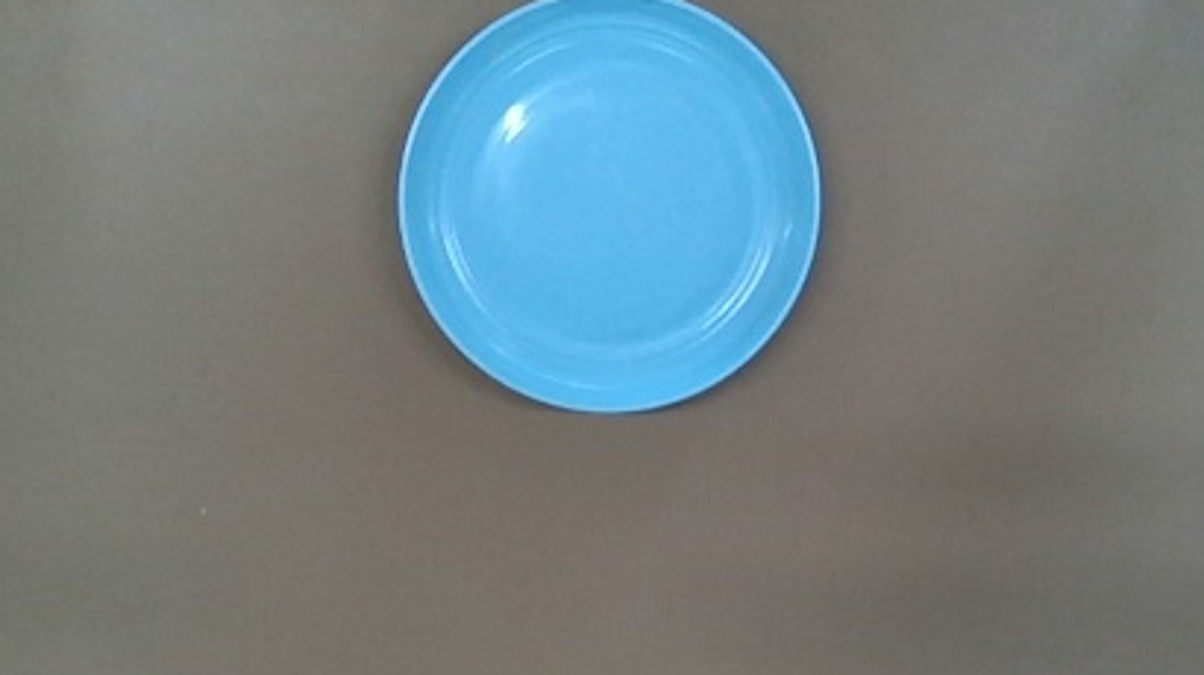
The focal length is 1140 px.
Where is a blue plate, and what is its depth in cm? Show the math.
Position in the image: (609, 195)
Opposite edges: (400, 201), (817, 201)
Size in pixels = 817 − 400 = 417 px
Actual size ≈ 20.0 cm
Distance from the camera = focal length × actual size / size in pixels = 1140 × 20.0 / 417 = 54.7 cm
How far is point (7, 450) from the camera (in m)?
0.583
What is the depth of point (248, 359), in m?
0.574
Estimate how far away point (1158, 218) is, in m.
0.558
